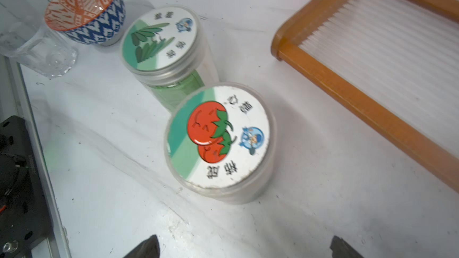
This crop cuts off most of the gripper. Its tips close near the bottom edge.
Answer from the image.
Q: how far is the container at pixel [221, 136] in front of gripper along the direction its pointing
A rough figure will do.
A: 2 in
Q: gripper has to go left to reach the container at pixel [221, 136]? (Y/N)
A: Y
